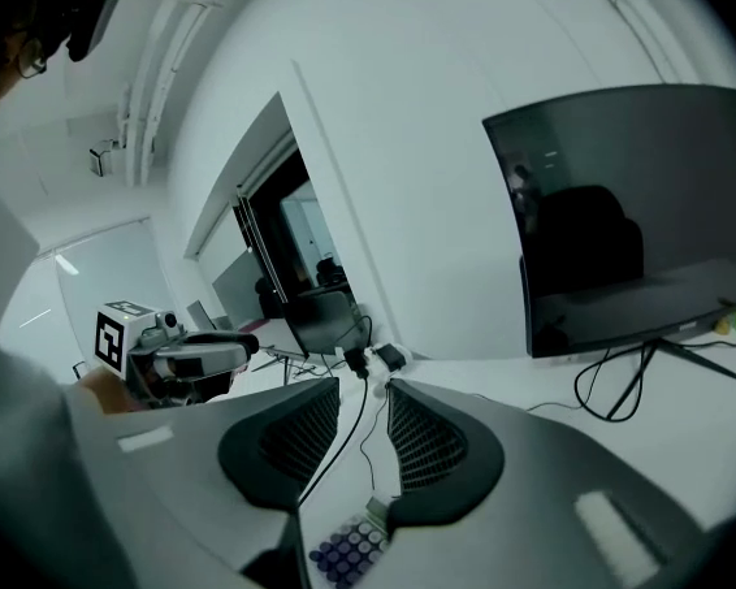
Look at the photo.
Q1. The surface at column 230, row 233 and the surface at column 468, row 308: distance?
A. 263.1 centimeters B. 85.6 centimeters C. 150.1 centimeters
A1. C

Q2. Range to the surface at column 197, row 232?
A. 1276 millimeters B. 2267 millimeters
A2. A

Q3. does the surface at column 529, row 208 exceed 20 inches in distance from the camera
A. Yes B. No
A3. B

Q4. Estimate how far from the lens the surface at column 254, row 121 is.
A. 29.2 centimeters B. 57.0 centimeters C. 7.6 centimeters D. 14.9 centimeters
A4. B

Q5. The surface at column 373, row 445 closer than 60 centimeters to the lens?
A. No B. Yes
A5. B

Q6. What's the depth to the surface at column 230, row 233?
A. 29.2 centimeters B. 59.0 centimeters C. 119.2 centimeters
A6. C

